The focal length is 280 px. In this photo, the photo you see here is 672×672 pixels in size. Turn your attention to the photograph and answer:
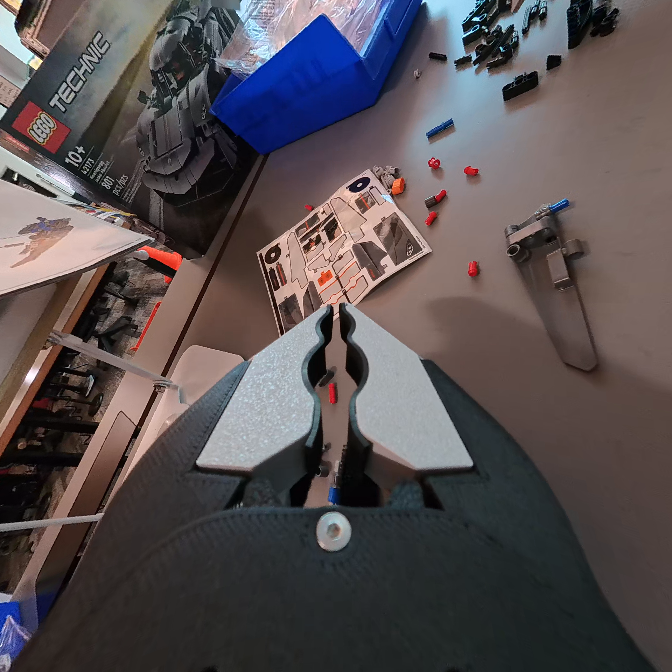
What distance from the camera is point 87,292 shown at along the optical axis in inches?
49.91

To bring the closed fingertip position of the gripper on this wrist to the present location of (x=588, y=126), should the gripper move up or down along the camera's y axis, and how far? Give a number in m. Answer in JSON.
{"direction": "up", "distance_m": 0.120}

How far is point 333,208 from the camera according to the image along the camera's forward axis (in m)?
0.306

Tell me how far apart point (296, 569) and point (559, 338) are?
0.164 m

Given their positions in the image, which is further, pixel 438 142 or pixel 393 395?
pixel 438 142

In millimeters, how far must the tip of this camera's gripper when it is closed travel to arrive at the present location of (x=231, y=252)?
358

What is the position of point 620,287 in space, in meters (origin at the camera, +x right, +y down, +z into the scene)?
(0.143, -0.024, 0.141)

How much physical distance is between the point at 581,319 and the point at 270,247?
30.1 centimetres

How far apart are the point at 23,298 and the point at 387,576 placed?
1.009 ft

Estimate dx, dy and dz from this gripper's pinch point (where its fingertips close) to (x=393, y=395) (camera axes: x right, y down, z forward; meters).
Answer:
(0.017, 0.033, -0.070)

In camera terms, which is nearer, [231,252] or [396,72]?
[396,72]

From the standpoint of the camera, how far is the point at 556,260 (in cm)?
15.6

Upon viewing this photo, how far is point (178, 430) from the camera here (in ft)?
0.235

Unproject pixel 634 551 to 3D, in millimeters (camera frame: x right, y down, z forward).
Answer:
(114, 82, 108)

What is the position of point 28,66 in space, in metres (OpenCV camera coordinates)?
(-5.339, -4.688, 4.901)

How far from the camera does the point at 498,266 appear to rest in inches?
7.17

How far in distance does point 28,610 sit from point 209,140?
746 millimetres

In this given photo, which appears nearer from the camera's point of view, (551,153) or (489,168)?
(551,153)

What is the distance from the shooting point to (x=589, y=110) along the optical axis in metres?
0.186

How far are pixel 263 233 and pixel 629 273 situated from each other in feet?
1.255

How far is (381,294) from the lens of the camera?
0.232 meters

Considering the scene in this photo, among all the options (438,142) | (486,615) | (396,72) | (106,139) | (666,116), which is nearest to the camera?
(486,615)

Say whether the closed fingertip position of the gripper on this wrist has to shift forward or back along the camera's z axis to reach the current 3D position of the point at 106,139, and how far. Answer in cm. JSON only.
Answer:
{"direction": "forward", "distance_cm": 23.8}

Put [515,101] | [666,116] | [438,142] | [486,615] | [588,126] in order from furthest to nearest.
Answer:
[438,142] > [515,101] > [588,126] > [666,116] > [486,615]

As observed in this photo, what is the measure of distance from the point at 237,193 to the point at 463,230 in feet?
1.541

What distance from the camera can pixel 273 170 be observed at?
0.474 meters

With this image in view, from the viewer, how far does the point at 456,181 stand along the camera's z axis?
230mm
